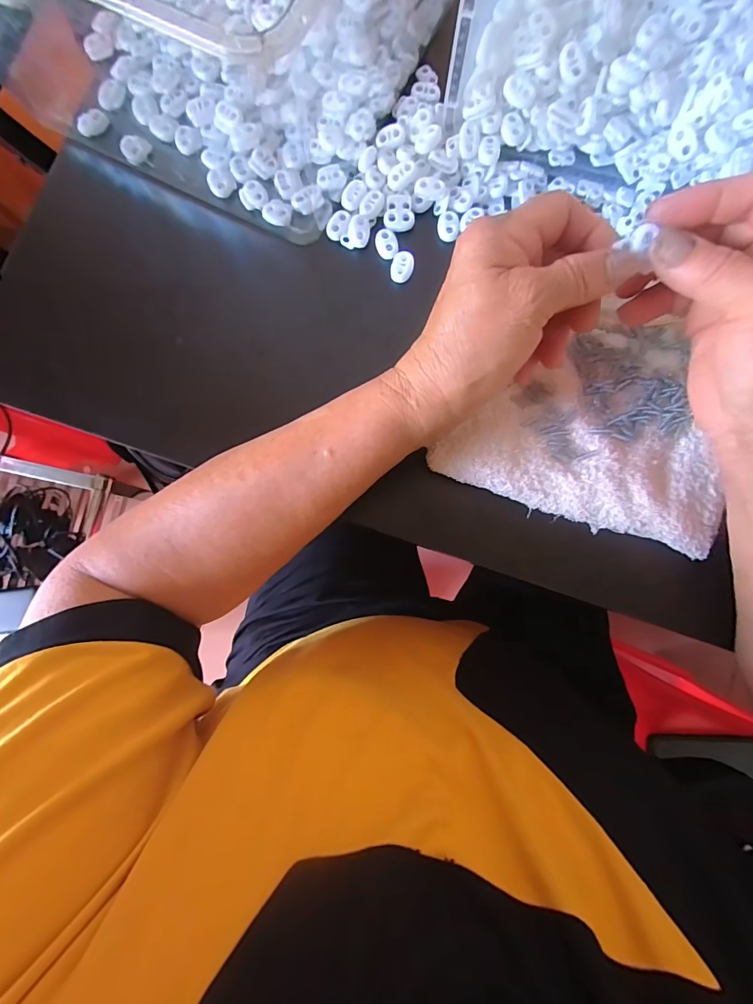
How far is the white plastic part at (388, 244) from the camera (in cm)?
31.0
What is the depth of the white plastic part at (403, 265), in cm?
30.6
